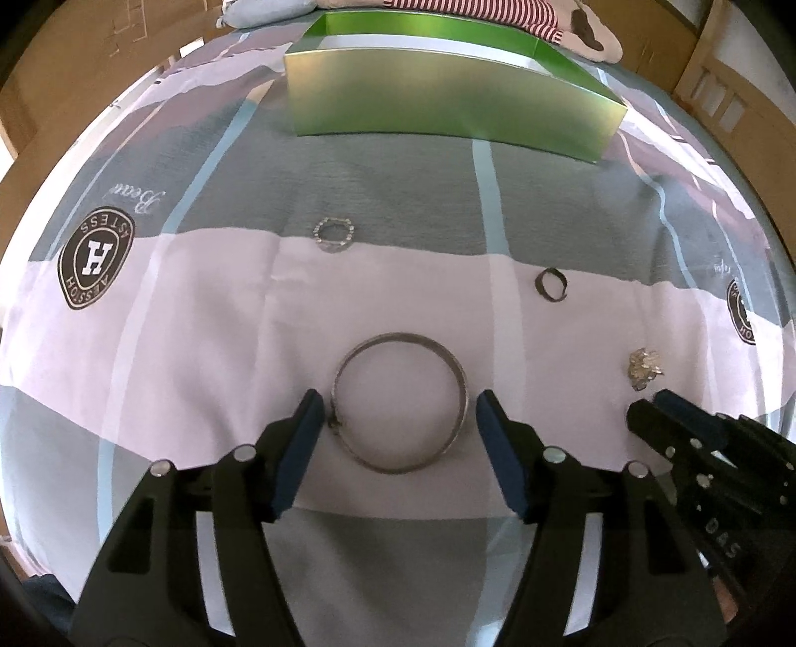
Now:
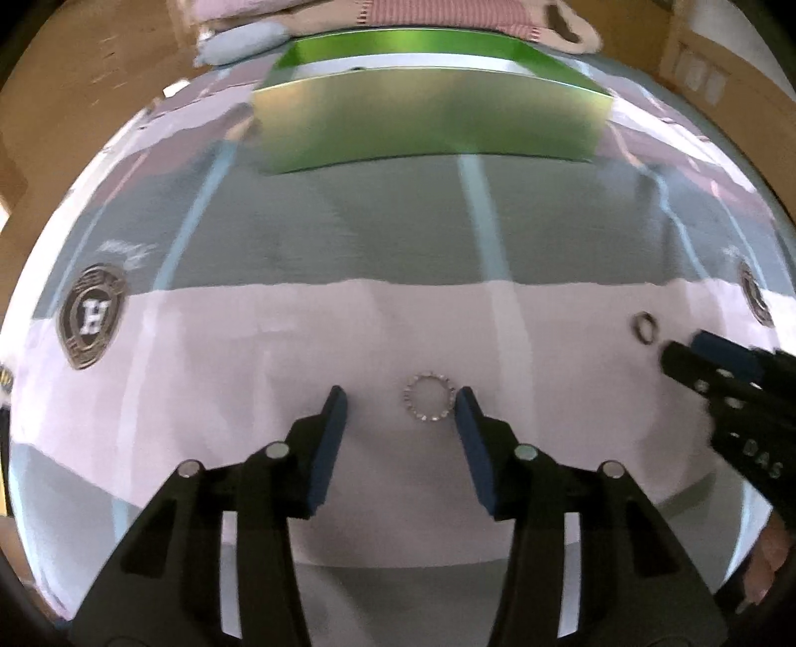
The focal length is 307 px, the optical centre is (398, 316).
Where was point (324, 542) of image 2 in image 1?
[314, 490]
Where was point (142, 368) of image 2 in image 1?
[142, 310]
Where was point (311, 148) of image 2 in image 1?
[331, 114]
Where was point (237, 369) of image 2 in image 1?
[242, 314]
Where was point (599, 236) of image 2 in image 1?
[596, 231]
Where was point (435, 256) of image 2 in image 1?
[441, 227]
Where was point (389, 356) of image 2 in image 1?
[392, 312]
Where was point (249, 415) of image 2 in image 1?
[250, 359]
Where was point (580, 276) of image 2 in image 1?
[574, 264]
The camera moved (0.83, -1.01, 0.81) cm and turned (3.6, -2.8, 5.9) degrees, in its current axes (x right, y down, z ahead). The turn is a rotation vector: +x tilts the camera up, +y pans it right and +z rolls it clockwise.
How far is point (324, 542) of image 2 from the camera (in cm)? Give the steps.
Same point in image 1: (314, 490)
Lens distortion: too large to triangulate
Depth by eye ≈ 9.4 cm
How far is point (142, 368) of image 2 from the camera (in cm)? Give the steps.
Same point in image 1: (142, 310)
Lens distortion: too large to triangulate
Depth by eye ≈ 12.7 cm
